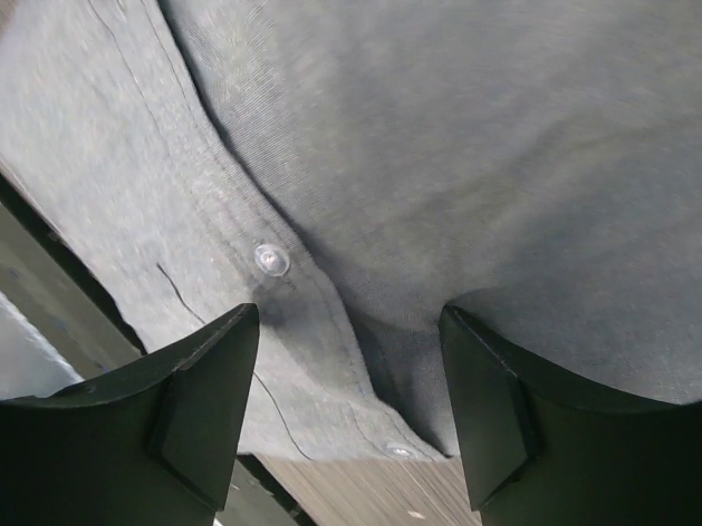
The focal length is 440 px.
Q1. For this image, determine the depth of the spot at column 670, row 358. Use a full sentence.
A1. The distance between the lens and the spot at column 670, row 358 is 12.5 cm.

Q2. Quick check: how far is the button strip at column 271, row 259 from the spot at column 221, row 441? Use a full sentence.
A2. The button strip at column 271, row 259 and the spot at column 221, row 441 are 5.7 cm apart.

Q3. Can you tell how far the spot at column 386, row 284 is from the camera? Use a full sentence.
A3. Measured from the camera, the spot at column 386, row 284 is 13.5 cm away.

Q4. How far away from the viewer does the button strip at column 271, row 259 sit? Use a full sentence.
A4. The depth of the button strip at column 271, row 259 is 14.2 cm.

